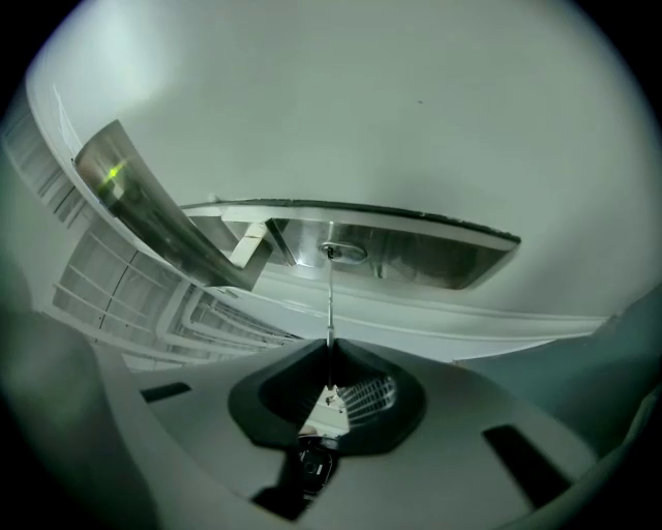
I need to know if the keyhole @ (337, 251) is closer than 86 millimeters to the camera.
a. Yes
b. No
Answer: b
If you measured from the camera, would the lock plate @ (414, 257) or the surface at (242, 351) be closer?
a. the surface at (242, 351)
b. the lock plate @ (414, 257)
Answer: b
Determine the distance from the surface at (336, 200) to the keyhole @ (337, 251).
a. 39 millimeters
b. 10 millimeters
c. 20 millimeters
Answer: a
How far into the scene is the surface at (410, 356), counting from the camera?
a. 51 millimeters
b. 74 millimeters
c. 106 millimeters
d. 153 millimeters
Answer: b
